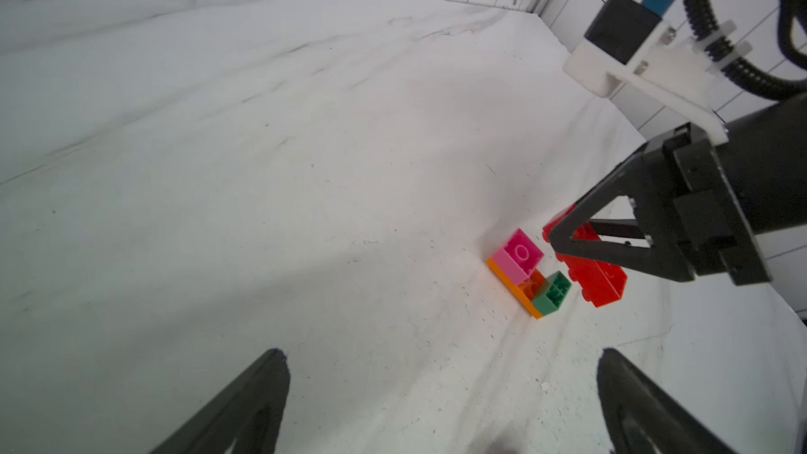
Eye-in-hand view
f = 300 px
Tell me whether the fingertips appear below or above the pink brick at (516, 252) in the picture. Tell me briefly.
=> The fingertips appear below the pink brick at (516, 252) in the picture.
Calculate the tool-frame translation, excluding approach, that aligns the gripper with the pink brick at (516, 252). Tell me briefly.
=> You'd move 65 millimetres to the right and 72 millimetres down.
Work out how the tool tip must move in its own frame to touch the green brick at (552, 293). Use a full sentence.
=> You'd move 92 millimetres to the right, 95 millimetres down and 125 millimetres forward.
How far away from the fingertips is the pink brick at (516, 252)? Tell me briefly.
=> 175 millimetres.
